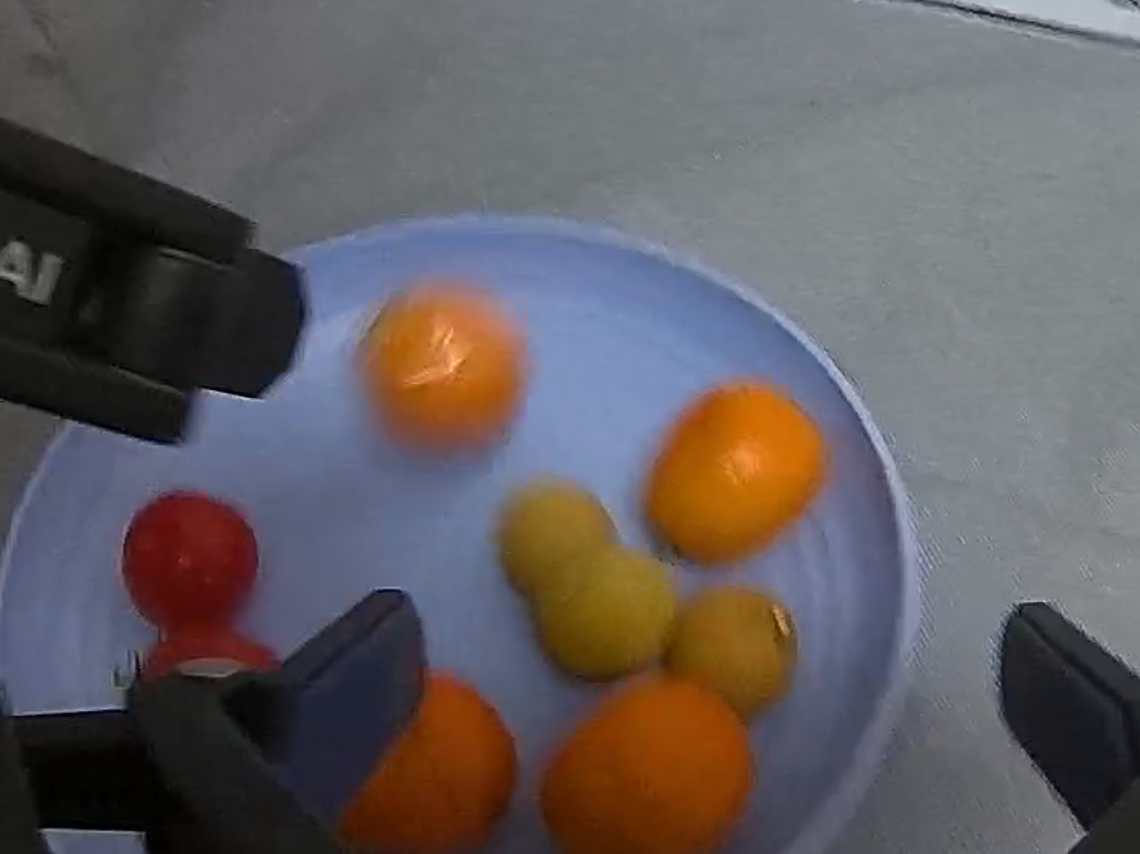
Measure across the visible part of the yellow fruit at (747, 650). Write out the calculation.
Actual size ≈ 2.5 cm
Edge pixels: (681, 610), (790, 676)
Size in pixels = √((790 − 681)² + (676 − 610)²) = 127 px
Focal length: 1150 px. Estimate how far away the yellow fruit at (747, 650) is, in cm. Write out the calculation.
Distance from the camera = focal length × actual size ÷ size in pixels = 1150 × 2.5 ÷ 127 = 22.6 cm
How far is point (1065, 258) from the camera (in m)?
0.317
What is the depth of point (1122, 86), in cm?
37.4
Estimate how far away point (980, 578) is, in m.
0.247
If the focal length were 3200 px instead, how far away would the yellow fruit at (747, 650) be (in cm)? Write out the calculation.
Distance from the camera = focal length × actual size ÷ size in pixels = 3200 × 2.5 ÷ 127 = 63.0 cm
